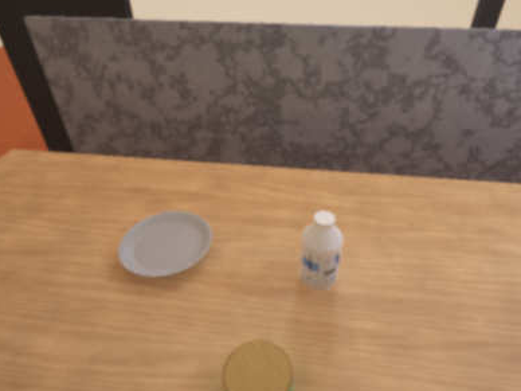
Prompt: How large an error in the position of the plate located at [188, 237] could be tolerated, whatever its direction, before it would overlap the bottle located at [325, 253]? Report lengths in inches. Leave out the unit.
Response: 6.3

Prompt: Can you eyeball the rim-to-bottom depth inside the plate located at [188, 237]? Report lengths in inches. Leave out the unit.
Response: 0.5

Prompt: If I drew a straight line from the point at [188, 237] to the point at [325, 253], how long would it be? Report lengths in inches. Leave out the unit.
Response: 10.7

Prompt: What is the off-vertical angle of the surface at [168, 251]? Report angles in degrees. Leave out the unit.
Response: 90

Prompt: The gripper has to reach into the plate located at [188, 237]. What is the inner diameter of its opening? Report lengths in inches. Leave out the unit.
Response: 6.1

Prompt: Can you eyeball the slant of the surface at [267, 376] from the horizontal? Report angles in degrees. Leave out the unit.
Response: 0

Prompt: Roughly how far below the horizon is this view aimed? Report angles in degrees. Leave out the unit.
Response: 37

